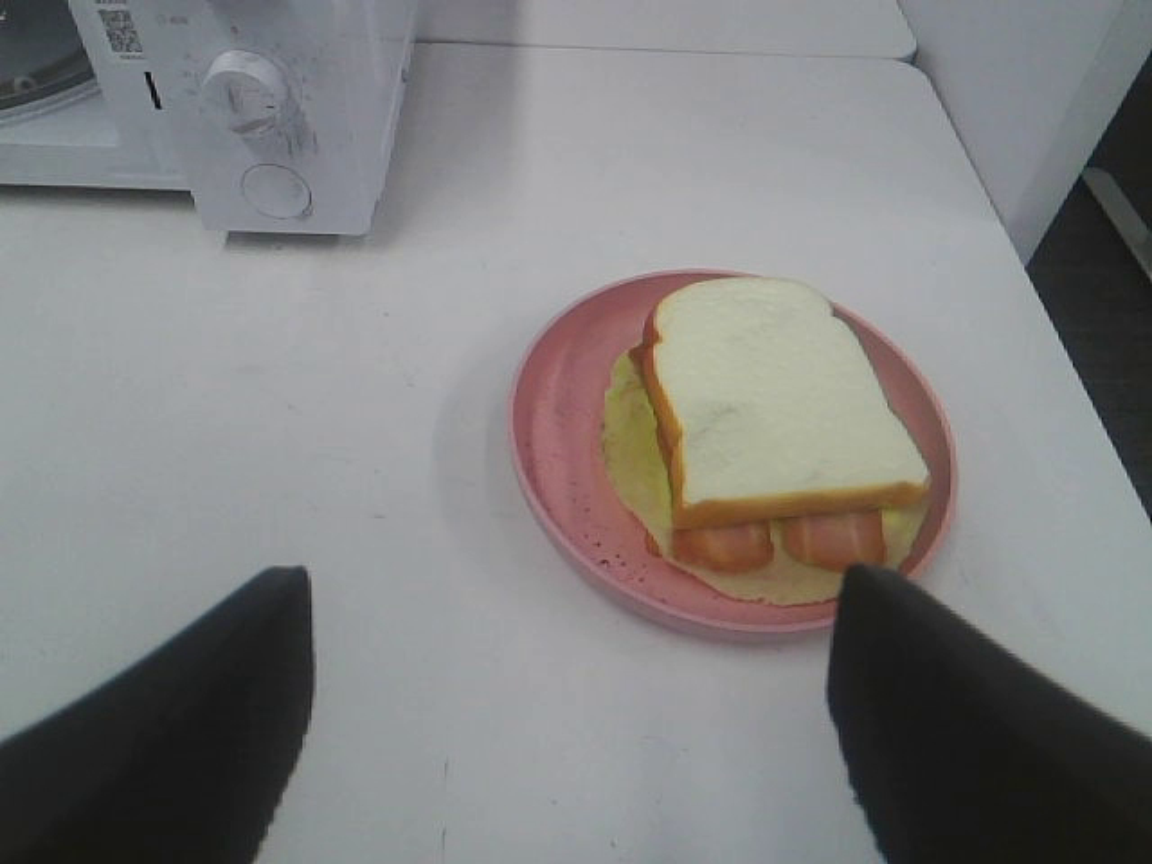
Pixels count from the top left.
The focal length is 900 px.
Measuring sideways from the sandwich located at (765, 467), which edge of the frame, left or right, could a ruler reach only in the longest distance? left
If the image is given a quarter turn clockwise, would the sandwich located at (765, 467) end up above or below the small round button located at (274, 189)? below
